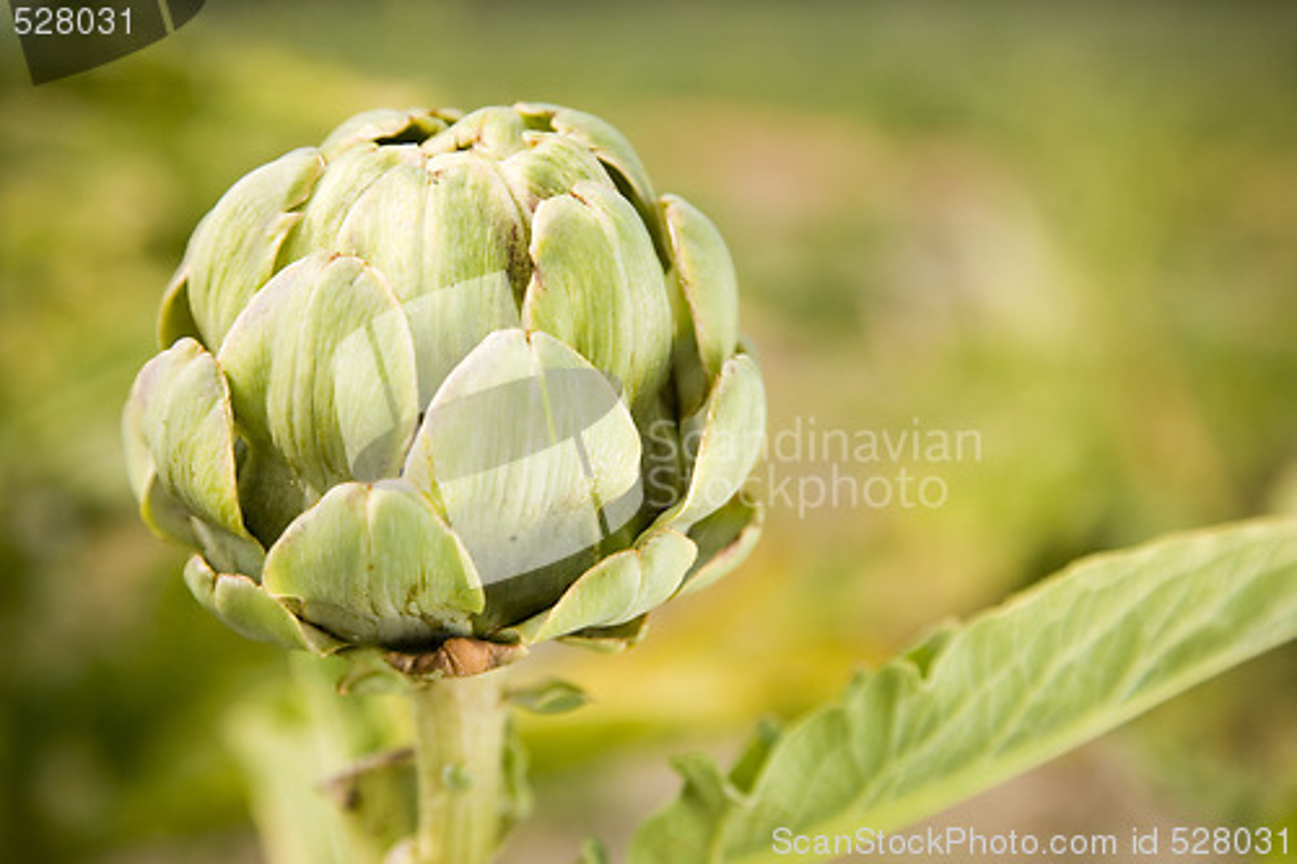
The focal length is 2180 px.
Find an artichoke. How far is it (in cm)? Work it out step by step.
Location: (447, 390)
Edge pixels: (125, 426), (748, 354)
Size in the image = √((748 − 125)² + (426 − 354)²) = 627 px
Physical size ≈ 9.8 cm
Depth = focal length × physical size / size in the image = 2180 × 9.8 / 627 = 34.1 cm
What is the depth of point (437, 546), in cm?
33.3
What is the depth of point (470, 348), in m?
0.338
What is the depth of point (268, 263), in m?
0.342
